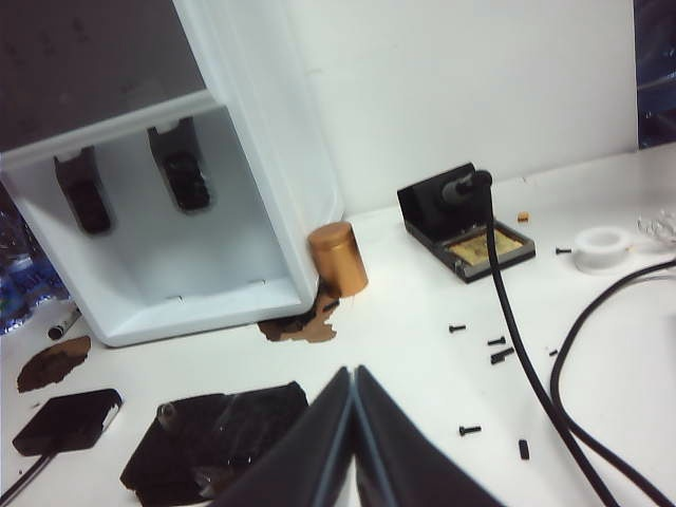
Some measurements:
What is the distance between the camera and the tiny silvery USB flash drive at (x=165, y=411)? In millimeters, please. Approx. 345 millimeters.
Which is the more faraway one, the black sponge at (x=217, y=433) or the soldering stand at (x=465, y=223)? The soldering stand.
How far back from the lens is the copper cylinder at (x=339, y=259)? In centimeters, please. Approx. 46.1 centimeters.
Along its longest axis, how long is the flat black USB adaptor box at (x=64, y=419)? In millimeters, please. Approx. 78 millimeters.
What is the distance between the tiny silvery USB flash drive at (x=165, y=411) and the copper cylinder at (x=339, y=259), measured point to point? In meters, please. Approx. 0.200 meters.
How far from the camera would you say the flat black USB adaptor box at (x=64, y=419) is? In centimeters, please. Approx. 39.4 centimeters.
